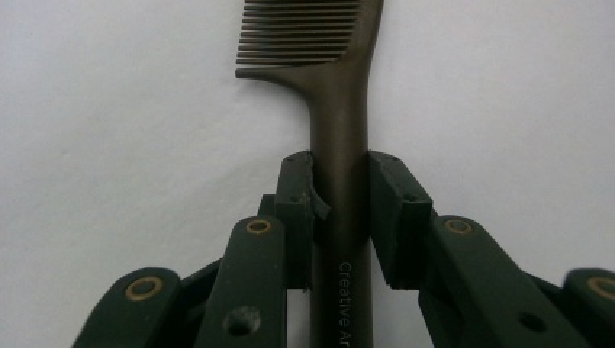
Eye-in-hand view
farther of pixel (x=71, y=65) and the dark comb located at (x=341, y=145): pixel (x=71, y=65)
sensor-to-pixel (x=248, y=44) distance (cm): 10.1
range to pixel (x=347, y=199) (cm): 9.0
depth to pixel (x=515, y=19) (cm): 12.4
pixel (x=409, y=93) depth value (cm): 12.1
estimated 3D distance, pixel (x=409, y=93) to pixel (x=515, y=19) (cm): 5.3
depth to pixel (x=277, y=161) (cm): 11.7
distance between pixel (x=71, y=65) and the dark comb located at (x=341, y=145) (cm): 10.9
